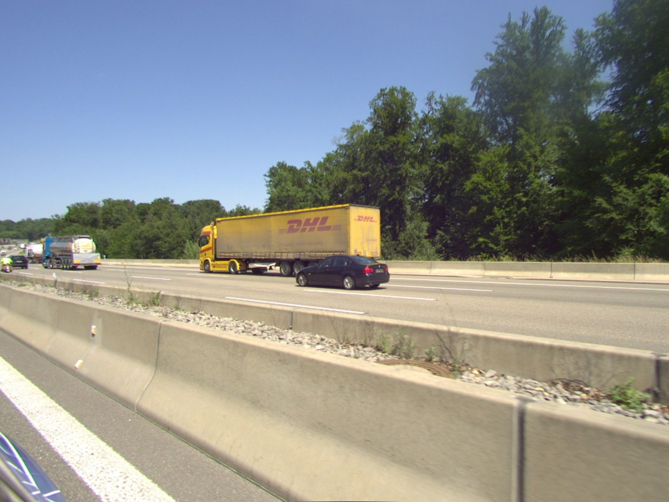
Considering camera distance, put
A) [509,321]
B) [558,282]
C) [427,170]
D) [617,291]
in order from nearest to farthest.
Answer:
[509,321] < [617,291] < [558,282] < [427,170]

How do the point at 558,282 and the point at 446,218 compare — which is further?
the point at 446,218

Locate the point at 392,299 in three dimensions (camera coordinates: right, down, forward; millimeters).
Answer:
(1861, 1509, 13300)

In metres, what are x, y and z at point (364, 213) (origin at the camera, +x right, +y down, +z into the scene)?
(1.55, -1.84, 21.39)

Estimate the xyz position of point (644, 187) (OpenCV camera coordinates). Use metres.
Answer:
(24.48, -4.89, 32.07)

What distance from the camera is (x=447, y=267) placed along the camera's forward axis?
24.8 m

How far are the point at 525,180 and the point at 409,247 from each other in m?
32.4

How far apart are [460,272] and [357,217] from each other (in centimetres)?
723

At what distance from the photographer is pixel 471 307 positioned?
435 inches

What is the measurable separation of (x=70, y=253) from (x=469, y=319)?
150 feet

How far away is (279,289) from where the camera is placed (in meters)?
18.2

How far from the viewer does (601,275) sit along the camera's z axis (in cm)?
1923

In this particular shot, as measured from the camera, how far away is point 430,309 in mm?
10827

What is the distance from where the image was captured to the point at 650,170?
1339 inches

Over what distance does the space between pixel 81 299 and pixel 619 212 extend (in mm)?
38903

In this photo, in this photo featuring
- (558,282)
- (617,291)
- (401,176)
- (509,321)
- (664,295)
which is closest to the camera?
(509,321)

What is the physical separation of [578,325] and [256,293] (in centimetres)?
1141

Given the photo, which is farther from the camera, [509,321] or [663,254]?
[663,254]

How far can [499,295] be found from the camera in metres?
14.0

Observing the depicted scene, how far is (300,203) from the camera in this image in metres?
74.8

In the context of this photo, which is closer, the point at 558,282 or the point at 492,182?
the point at 558,282

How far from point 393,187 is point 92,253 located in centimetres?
3666

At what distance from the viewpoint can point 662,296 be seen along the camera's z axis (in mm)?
13082
